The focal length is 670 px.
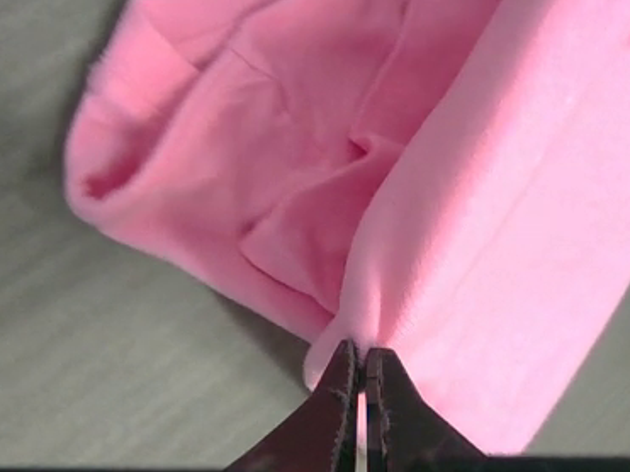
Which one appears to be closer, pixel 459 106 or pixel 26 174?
pixel 459 106

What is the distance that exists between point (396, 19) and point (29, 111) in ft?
0.403

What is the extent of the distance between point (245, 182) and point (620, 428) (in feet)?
0.971

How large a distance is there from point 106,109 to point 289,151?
0.060 m

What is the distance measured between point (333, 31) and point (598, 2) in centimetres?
8.7

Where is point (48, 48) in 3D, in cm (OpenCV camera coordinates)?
(-7.4, -5.2, 19.6)

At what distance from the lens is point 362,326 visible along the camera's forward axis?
14.9 cm

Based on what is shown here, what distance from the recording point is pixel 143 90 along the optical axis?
207 mm

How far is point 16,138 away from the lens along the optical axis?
0.646ft

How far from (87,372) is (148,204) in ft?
0.191

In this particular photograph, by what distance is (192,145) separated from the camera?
21.6 centimetres

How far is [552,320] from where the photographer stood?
0.924 ft

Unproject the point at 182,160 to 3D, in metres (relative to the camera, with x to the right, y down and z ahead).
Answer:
(-0.041, -0.023, 0.215)

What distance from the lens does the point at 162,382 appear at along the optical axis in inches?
9.16

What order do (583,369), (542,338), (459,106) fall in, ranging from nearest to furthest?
(459,106)
(542,338)
(583,369)

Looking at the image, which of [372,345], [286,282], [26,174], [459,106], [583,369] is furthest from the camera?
[583,369]

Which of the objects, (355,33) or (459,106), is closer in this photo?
(459,106)

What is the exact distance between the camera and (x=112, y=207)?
20.7 centimetres

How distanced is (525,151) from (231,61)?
9.8cm

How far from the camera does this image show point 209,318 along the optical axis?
0.778 feet

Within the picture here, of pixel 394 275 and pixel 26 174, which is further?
pixel 26 174

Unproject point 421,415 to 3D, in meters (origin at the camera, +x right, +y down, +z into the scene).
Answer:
(0.016, 0.027, 0.099)

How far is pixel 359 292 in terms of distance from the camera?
6.04 inches
